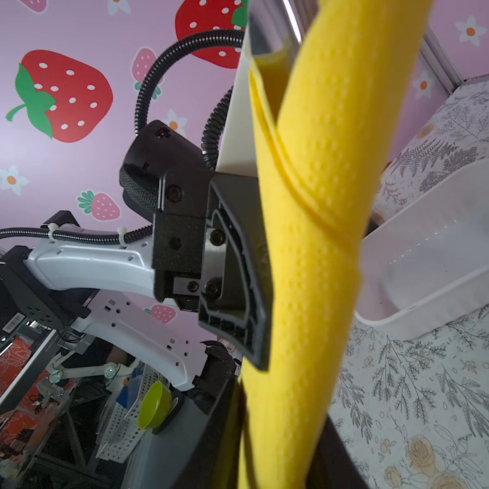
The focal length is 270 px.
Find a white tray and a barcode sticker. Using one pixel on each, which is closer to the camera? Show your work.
White tray: pixel (467, 236), depth ≈ 38.5 cm
Barcode sticker: pixel (11, 324), depth ≈ 75.8 cm
Depths: 38.5 < 75.8
Closer to the camera: white tray
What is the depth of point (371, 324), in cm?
34.1
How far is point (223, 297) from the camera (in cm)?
11.8
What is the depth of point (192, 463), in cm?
6.1
